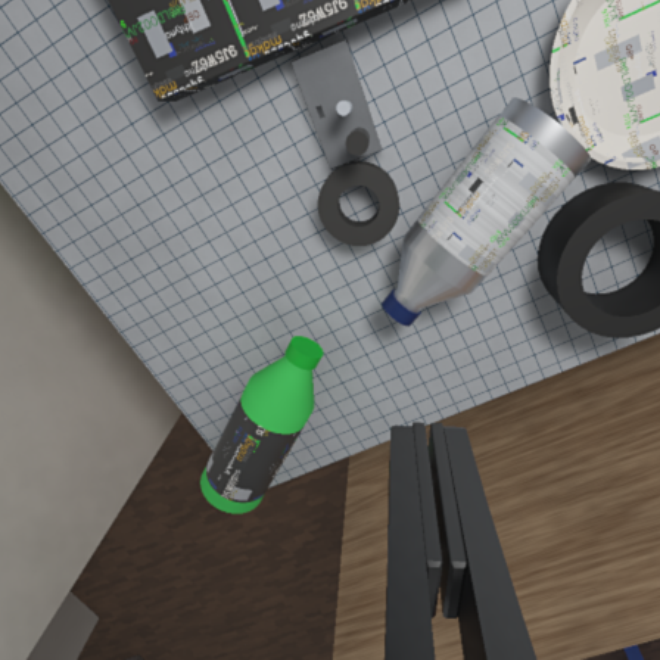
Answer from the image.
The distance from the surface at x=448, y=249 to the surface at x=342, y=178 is 98mm.
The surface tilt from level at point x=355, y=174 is 0 deg.
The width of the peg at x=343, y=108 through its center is 9mm.
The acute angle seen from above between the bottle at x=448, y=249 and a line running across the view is 56 deg.
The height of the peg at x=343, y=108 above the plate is 29mm.
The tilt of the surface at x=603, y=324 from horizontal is 0 deg.
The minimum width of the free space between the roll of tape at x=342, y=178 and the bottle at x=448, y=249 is 11mm.
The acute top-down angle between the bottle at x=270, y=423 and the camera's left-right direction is 64 deg.
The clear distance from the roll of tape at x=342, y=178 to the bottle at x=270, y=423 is 91mm.
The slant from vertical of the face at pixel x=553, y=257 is 1 deg.
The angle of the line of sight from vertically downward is 27 deg.
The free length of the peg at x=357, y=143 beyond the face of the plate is 43mm.
